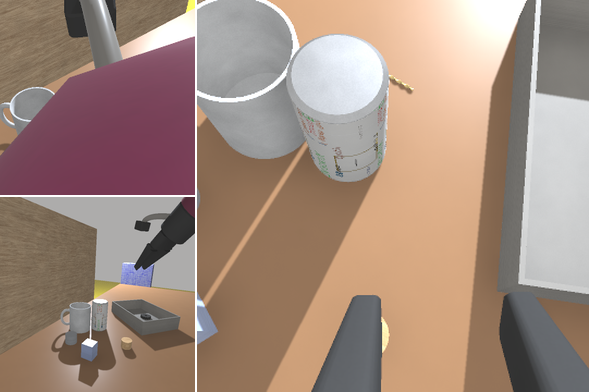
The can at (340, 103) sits 28 centimeters from the camera.
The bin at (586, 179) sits 40 centimeters from the camera.
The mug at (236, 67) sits 40 centimeters from the camera.
